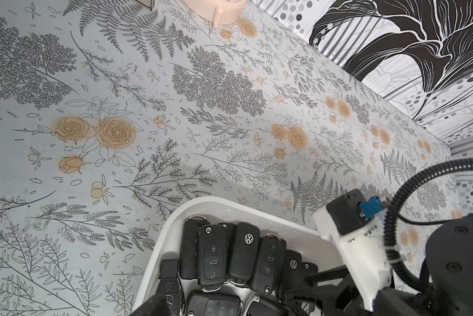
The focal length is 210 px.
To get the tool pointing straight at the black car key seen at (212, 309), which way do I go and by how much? About 7 cm to the left and 15 cm down.
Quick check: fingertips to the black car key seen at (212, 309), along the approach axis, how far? 10 cm ahead.
